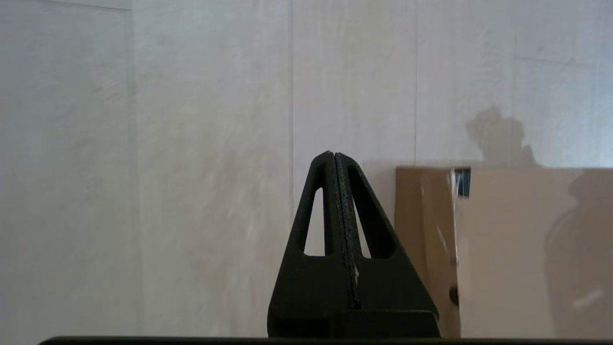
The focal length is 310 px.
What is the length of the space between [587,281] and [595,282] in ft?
0.051

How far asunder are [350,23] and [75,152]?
429 millimetres

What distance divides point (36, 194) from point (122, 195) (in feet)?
0.315

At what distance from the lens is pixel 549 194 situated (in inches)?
16.49

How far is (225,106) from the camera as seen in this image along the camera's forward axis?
44.0cm

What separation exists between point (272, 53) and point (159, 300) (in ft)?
1.249

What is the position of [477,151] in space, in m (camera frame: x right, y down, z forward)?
(0.303, -0.045, 0.552)

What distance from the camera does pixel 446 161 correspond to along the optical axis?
1.751 feet

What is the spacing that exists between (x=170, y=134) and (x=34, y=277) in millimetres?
241

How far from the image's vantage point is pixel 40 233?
38.3 centimetres

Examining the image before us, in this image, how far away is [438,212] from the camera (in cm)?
40.4

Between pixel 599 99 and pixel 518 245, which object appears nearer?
pixel 518 245

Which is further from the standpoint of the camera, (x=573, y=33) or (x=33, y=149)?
(x=573, y=33)

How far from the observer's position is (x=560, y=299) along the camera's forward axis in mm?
420

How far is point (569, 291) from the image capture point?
0.424 m

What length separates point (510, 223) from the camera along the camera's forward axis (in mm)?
401

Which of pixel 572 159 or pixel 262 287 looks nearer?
pixel 262 287

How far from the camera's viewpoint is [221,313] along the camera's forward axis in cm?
44.1

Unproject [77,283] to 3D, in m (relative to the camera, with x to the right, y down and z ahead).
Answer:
(-0.293, 0.137, 0.394)

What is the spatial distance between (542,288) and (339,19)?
18.87 inches

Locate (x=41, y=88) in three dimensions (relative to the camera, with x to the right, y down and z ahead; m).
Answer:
(-0.328, -0.109, 0.381)
